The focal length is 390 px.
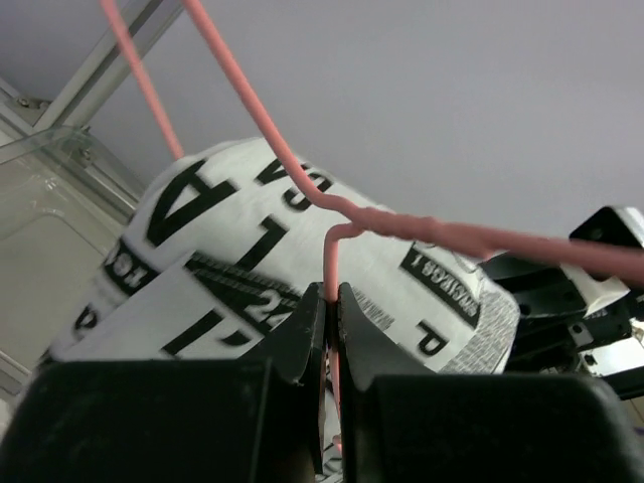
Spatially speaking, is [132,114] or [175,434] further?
[132,114]

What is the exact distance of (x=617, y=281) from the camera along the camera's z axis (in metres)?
0.260

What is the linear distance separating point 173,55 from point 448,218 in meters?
0.457

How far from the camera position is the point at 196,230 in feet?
0.582

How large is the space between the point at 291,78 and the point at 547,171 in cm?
38.7

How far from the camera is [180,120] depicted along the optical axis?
0.542 meters

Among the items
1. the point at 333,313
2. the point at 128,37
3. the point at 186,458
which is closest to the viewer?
the point at 186,458

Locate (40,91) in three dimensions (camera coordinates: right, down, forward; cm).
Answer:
(-40.0, -21.1, 54.3)

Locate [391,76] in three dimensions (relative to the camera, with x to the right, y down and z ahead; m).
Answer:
(0.081, -0.206, 0.488)

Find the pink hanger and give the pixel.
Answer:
[473,236]

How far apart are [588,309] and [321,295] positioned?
215mm

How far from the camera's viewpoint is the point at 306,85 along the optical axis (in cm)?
50.1

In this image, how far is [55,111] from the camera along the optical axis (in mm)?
507

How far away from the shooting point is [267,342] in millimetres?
90

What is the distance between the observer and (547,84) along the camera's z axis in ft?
1.579

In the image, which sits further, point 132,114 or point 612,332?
point 132,114

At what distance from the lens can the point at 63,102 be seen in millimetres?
500

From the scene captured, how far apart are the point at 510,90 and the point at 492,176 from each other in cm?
12.9
